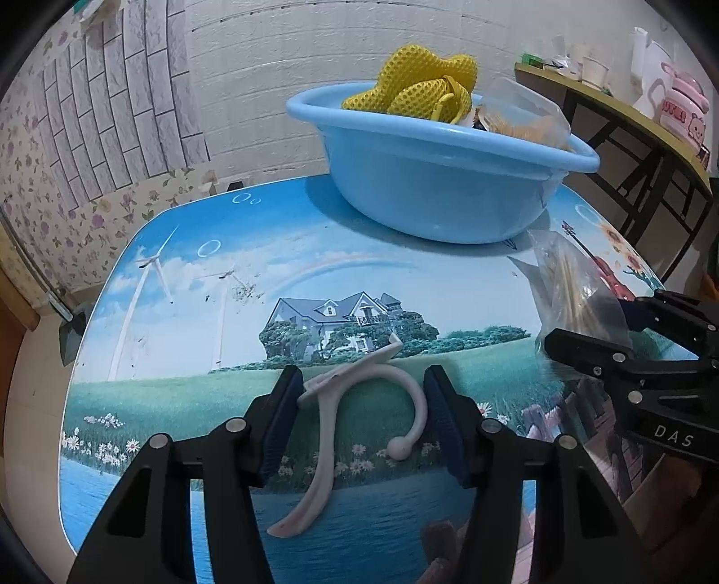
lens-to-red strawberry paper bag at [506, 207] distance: not in the image
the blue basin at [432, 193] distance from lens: 0.146 metres
